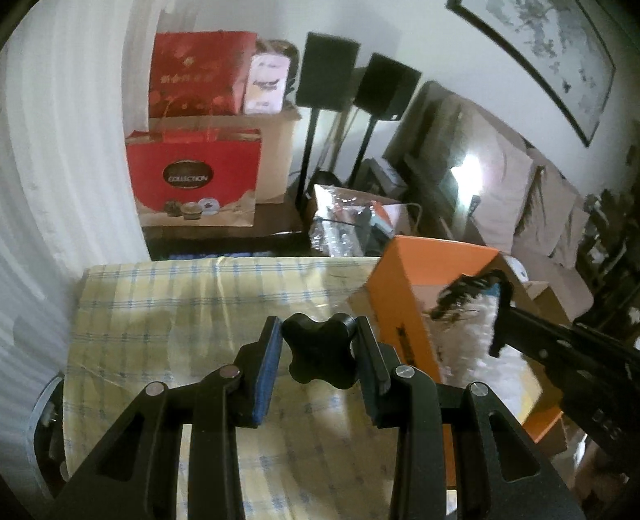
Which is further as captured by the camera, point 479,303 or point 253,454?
point 479,303

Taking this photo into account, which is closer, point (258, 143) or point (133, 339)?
point (133, 339)

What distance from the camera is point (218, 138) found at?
0.452 metres

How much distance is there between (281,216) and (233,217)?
0.145 meters

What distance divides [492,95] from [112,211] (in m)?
1.475

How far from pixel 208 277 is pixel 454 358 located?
303 millimetres

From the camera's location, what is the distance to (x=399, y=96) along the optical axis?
674mm

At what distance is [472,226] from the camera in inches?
25.19

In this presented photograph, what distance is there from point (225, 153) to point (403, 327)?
0.460m

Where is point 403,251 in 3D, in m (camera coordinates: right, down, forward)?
(0.109, -0.011, 0.320)

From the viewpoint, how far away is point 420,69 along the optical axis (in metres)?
0.755

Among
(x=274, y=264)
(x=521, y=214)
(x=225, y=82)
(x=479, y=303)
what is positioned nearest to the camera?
(x=479, y=303)

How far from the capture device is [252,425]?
0.210 feet

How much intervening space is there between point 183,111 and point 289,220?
0.403 meters

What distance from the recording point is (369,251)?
0.664 m

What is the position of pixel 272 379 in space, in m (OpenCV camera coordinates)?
(-0.017, 0.044, 0.085)

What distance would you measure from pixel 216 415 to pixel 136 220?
1.655 ft

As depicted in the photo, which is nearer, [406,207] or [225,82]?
[225,82]

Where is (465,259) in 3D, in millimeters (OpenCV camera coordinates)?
(234, -1, 361)

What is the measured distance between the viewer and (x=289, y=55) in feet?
1.821

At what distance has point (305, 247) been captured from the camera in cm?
70.3

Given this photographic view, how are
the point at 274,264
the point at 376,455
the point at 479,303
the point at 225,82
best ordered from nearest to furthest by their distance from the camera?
the point at 376,455 < the point at 479,303 < the point at 274,264 < the point at 225,82

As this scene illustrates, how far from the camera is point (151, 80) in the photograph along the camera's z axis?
34.3 cm
